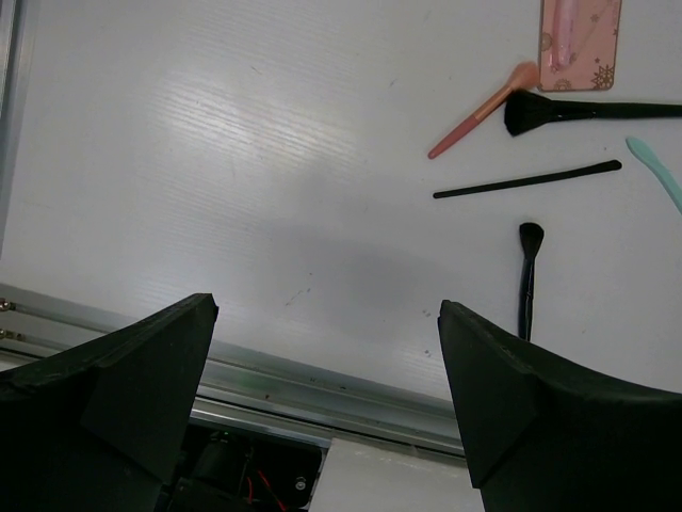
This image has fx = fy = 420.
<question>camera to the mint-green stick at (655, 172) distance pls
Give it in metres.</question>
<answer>0.39</answer>
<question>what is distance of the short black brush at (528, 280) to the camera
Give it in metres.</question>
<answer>0.40</answer>
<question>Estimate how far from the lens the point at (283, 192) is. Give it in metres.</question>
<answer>0.38</answer>
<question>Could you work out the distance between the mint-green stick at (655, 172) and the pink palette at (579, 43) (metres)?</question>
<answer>0.14</answer>
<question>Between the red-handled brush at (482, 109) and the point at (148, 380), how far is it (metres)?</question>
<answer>0.35</answer>
